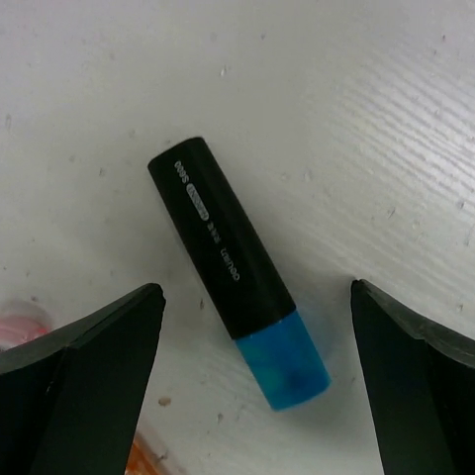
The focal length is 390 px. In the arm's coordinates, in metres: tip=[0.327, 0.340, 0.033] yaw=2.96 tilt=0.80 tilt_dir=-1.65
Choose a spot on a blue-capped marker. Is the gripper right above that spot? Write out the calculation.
Blue-capped marker: at (237, 274)
Going straight down, the gripper lands at: (256, 290)
Gap right in the picture ≈ -0.006 m
Gap up in the picture ≈ 0.008 m
Picture right, in the arm's axes = (cos(yaw), sin(yaw)) = (cos(2.96), sin(2.96)) = (-0.984, 0.181)
Picture up, in the arm's axes = (-sin(yaw), cos(yaw)) = (-0.181, -0.984)
Move = gap right × picture right + gap up × picture up = -0.006 × (-0.984, 0.181) + 0.008 × (-0.181, -0.984) = (0.004, -0.009) m
Goal = tip + move = (0.327, 0.340) + (0.004, -0.009) = (0.331, 0.331) m
Distance to move = √(0.004² + (-0.009)²) = 0.010 m
Lined up (within 0.02 m)? 0.010 < 0.02, so yes
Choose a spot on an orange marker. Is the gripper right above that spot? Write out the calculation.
Orange marker: at (146, 458)
Going straight down, the gripper lands at: (256, 290)
Gap right in the picture ≈ -0.049 m
Gap up in the picture ≈ -0.075 m
Picture right, in the arm's axes = (cos(yaw), sin(yaw)) = (cos(2.96), sin(2.96)) = (-0.984, 0.181)
Picture up, in the arm's axes = (-sin(yaw), cos(yaw)) = (-0.181, -0.984)
Move = gap right × picture right + gap up × picture up = -0.049 × (-0.984, 0.181) + (-0.075) × (-0.181, -0.984) = (0.062, 0.065) m
Goal = tip + move = (0.327, 0.340) + (0.062, 0.065) = (0.389, 0.405) m
Distance to move = √(0.062² + 0.065²) = 0.090 m
Lined up (within 0.02 m)? 0.090 ≥ 0.02, so no
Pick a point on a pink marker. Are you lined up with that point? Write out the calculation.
Pink marker: at (14, 330)
Going straight down, the gripper lands at: (256, 290)
Gap right in the picture ≈ -0.099 m
Gap up in the picture ≈ -0.017 m
Picture right, in the arm's axes = (cos(yaw), sin(yaw)) = (cos(2.96), sin(2.96)) = (-0.984, 0.181)
Picture up, in the arm's axes = (-sin(yaw), cos(yaw)) = (-0.181, -0.984)
Move = gap right × picture right + gap up × picture up = -0.099 × (-0.984, 0.181) + (-0.017) × (-0.181, -0.984) = (0.100, -0.001) m
Goal = tip + move = (0.327, 0.340) + (0.100, -0.001) = (0.427, 0.339) m
Distance to move = √(0.100² + (-0.001)²) = 0.100 m
Lined up (within 0.02 m)? 0.100 ≥ 0.02, so no
